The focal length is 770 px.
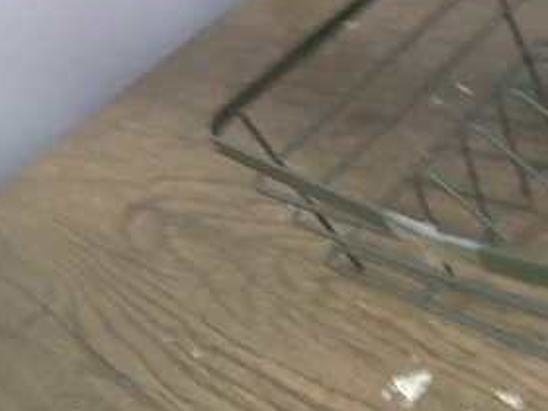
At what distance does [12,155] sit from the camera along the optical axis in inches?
30.88

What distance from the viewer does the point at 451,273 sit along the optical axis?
0.387 m

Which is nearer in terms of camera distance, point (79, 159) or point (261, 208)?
point (261, 208)

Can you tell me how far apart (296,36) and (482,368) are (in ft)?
1.406

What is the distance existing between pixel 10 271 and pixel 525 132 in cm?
37.7

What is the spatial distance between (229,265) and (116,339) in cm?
8.0

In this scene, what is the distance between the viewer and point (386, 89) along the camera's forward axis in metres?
0.555

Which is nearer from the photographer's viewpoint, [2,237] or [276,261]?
[276,261]

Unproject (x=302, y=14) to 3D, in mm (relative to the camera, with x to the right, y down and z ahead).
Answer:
(28, -186, 736)

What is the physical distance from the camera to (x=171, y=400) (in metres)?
0.400

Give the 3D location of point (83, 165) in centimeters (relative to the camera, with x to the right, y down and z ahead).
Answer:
(-17.0, -3.5, 66.9)

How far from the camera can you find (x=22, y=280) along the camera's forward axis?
0.554m

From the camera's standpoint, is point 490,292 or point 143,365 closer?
point 490,292

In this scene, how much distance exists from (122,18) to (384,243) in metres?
0.516

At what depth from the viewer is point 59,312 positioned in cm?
50.5

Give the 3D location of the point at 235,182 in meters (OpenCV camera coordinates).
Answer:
(-0.027, -0.016, 0.540)

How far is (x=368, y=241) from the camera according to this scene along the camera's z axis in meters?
0.434

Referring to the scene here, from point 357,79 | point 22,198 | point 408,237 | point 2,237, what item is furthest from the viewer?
point 22,198

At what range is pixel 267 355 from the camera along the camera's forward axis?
397mm

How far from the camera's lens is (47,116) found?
0.799m

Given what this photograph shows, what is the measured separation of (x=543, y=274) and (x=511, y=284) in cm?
14.8

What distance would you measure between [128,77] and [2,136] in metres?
0.158

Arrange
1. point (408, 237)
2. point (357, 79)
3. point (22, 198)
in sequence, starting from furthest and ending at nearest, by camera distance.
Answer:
point (22, 198) → point (357, 79) → point (408, 237)
